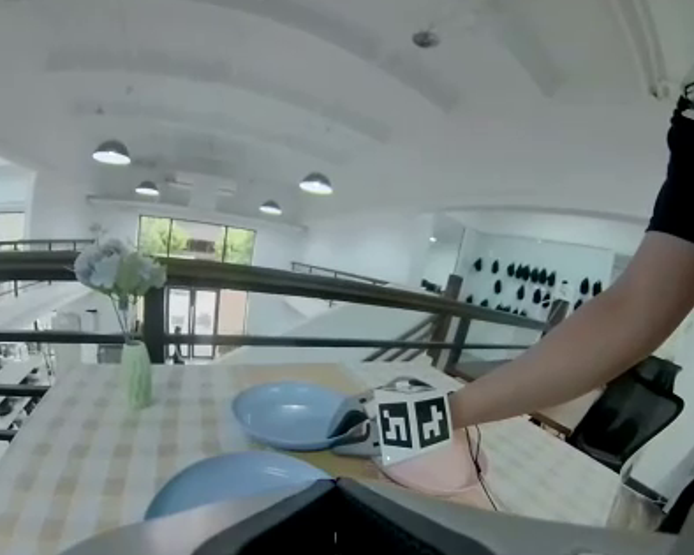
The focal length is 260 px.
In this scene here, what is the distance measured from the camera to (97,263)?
0.338 m

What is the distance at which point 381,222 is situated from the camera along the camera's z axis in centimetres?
452.4

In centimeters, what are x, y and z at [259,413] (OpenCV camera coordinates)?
(-16.9, 25.4, 44.8)

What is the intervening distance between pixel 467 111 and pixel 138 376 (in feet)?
13.658

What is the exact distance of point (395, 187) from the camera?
13.798 feet

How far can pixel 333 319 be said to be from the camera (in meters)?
2.501

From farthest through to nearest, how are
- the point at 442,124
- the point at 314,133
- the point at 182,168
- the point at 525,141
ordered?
the point at 182,168, the point at 314,133, the point at 442,124, the point at 525,141

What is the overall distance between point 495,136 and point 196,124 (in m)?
4.187

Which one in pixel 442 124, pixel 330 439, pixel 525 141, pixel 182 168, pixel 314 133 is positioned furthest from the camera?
pixel 182 168

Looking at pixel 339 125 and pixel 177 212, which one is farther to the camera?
pixel 177 212

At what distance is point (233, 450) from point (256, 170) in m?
5.545

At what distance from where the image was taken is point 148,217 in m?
4.848

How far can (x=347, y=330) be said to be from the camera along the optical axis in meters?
2.530

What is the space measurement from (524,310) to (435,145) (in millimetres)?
2776

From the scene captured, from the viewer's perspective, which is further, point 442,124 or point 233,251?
point 233,251

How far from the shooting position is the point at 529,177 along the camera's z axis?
8.665 ft

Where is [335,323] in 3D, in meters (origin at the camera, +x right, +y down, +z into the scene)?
(-0.108, 0.429, 2.497)

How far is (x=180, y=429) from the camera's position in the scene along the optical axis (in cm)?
36.2

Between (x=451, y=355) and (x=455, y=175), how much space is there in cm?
282.7

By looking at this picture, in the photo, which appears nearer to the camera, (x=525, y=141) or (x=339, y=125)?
(x=525, y=141)

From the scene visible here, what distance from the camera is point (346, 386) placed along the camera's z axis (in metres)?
0.684

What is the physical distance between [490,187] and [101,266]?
3.546 m

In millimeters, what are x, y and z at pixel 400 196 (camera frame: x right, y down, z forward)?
(810, -1251, 4124)
